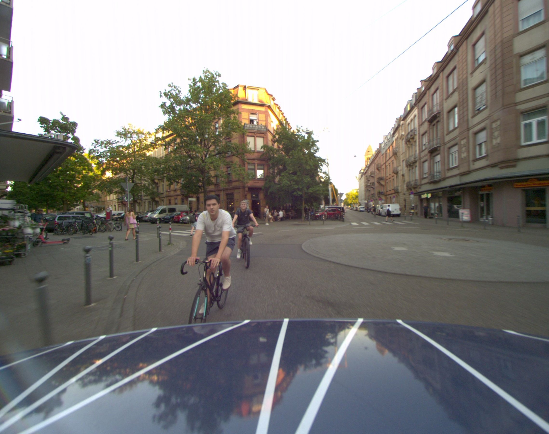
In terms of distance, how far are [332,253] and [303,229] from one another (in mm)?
10044

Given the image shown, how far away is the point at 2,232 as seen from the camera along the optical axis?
6672mm

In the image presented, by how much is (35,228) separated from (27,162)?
3.20 m

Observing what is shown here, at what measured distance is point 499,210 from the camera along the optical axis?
45.1ft

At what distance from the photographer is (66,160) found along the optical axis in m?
8.72

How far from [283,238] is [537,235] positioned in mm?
13054

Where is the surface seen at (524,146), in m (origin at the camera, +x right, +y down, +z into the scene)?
(15.53, -4.38, 12.57)

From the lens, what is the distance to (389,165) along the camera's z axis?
45.6 meters

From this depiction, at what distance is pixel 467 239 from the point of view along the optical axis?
386 inches

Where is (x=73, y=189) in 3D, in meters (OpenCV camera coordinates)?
(-24.40, -3.40, 28.24)

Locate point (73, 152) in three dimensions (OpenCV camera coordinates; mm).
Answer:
(-6511, -2115, 7477)

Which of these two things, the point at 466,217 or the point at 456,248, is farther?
the point at 466,217

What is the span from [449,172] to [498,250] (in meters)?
17.7

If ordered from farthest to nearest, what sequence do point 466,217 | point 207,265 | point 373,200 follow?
1. point 373,200
2. point 466,217
3. point 207,265

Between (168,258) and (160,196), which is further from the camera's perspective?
(160,196)

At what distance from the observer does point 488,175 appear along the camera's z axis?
48.8 feet

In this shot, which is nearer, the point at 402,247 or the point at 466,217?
the point at 402,247

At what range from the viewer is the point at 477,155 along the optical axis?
641 inches

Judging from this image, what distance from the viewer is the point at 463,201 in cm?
1773

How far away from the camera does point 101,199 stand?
7557 cm

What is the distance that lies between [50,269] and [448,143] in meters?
28.4

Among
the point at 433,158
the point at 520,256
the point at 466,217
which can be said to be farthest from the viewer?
the point at 433,158

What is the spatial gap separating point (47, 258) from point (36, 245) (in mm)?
2892
